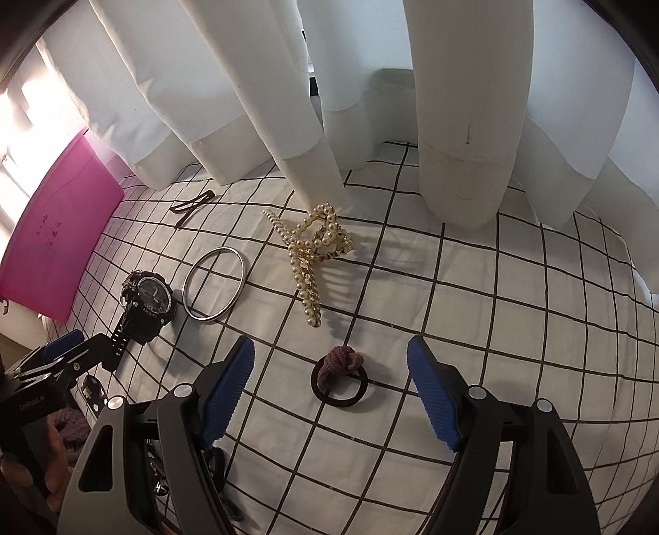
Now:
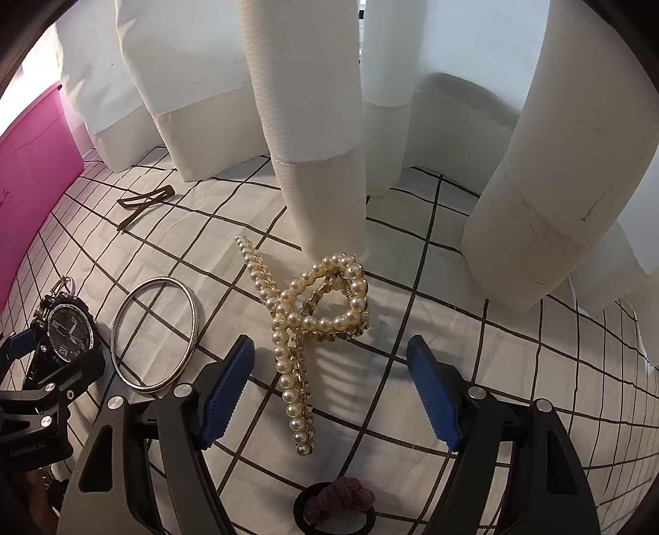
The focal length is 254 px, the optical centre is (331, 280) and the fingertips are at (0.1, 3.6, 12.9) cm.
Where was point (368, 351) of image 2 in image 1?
[354, 264]
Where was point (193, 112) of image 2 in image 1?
[218, 136]
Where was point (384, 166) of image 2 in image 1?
[354, 147]
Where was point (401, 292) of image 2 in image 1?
[376, 226]
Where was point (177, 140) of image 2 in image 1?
[209, 157]
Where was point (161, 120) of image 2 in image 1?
[194, 146]
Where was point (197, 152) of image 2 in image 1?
[226, 163]
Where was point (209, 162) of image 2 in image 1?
[236, 168]
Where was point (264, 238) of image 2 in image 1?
[283, 210]
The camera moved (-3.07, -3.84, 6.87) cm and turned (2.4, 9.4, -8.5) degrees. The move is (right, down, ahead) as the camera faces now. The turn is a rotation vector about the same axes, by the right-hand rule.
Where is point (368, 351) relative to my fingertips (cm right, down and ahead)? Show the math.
Match in image 1: (354, 264)
Lens distortion: small
Corrected for the turn = (354, 264) rotated by (-2.4, -9.4, 8.5) degrees = (314, 275)
Parallax in y = 275 − 351 = -76 px
Pixels from centre = 275 − 280 = -5 px
Depth = (focal length × move down − pixels from centre × move ahead) ÷ parallax = (254 × (-3.84) − (-5) × 6.87) ÷ (-76) = (-975.36 − (-34.35)) ÷ (-76) = -941.01 ÷ (-76) = 12.4 cm
Right of the camera ≈ 1.9 cm
Down from the camera ≈ 3.6 cm
Offset = (right, down, depth) − fingertips = (1.9, 3.6, 12.4) − (0.1, 3.6, 12.9) = (1.8, 0.0, -0.5) cm
Would the fingertips close on that exact spot? yes
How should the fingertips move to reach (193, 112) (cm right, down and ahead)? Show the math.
Match in image 1: (218, 136)
Lens distortion: too large to triangulate
Estimated depth ≈ 14.1 cm
Right of the camera ≈ -10.5 cm
Down from the camera ≈ -12.9 cm
Offset = (right, down, depth) − fingertips = (-10.5, -12.9, 14.1) − (0.1, 3.6, 12.9) = (-10.6, -16.5, 1.2) cm
Would the fingertips close on that exact spot? no
